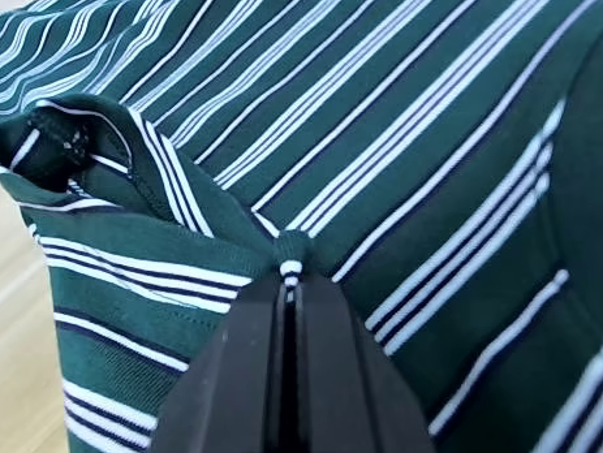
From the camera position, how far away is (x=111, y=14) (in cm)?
22.1

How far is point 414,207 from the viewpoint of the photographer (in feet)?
0.279

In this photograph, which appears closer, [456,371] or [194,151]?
[456,371]

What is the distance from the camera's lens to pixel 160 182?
111 mm

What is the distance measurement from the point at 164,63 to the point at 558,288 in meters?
0.176

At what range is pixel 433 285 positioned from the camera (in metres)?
0.077

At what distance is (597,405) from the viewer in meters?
0.062

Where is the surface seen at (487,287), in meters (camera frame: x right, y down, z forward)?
(0.034, 0.011, 0.075)

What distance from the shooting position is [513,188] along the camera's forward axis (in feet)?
0.270

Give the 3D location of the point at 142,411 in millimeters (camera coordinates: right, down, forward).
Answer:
(-33, 39, 80)

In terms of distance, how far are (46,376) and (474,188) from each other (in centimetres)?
13.2

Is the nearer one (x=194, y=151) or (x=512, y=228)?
(x=512, y=228)

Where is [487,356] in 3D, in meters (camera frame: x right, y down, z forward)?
(0.032, 0.022, 0.069)

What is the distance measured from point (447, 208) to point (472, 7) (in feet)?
0.336

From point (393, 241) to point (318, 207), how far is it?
20mm

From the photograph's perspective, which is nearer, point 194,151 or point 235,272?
point 235,272

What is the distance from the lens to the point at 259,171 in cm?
10.7

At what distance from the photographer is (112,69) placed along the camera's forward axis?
18.7cm

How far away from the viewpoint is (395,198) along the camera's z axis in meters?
0.087

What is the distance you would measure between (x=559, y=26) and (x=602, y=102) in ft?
0.115
